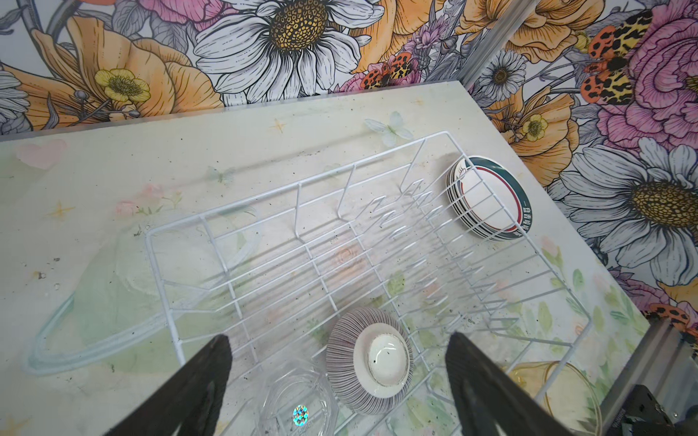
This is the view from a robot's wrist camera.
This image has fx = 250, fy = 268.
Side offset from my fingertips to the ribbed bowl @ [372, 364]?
right 3.7 centimeters
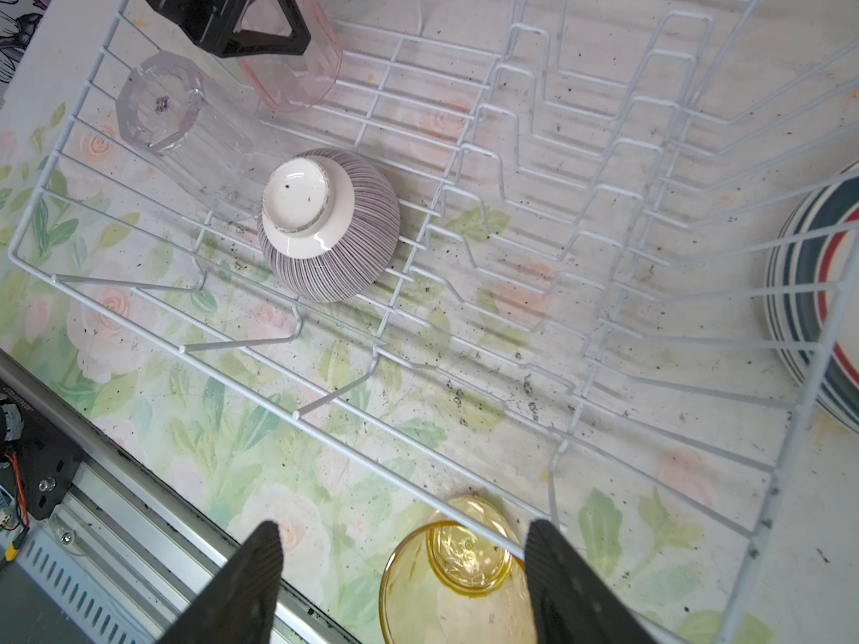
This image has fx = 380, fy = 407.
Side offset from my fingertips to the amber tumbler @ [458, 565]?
right 4.2 centimeters
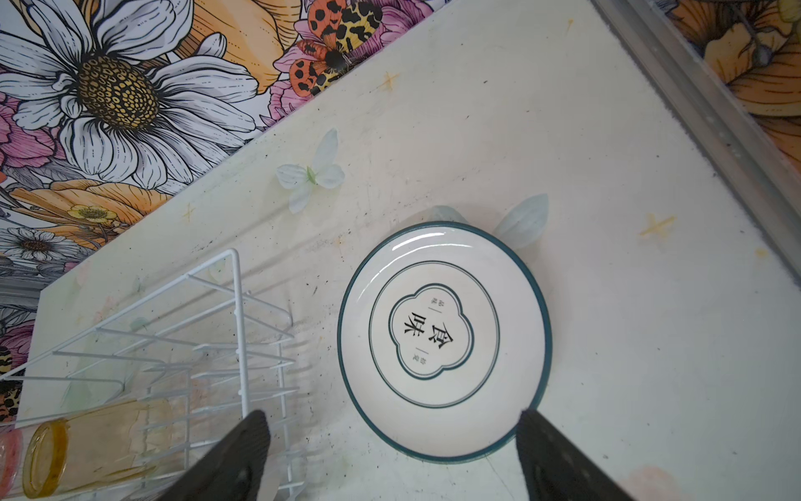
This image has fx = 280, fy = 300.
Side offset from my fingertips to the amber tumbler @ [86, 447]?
left 29.3 centimeters
